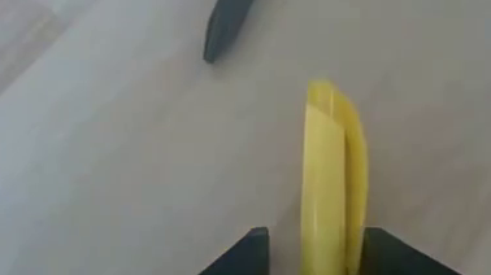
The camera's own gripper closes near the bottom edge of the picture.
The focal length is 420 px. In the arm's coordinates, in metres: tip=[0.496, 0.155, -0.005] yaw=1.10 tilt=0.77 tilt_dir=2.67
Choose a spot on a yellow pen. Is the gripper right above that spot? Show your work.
Yellow pen: pixel (322, 203)
Where the gripper would land: (316, 257)
Gap right in the picture: about 0.000 m
Gap up in the picture: about 0.010 m
Picture right, in the arm's axes = (cos(yaw), sin(yaw)) = (cos(1.10), sin(1.10)) = (0.454, 0.891)
Picture up, in the arm's axes = (-sin(yaw), cos(yaw)) = (-0.891, 0.454)
Move = gap right * picture right + gap up * picture up = 0.000 * (0.454, 0.891) + 0.010 * (-0.891, 0.454) = (-0.009, 0.005) m
Goal = tip + move = (0.496, 0.155) + (-0.009, 0.005) = (0.487, 0.160) m
Distance to move = sqrt((-0.009)^2 + 0.005^2) = 0.010 m
Lined up (within 0.02 m)? 0.010 < 0.02, so yes
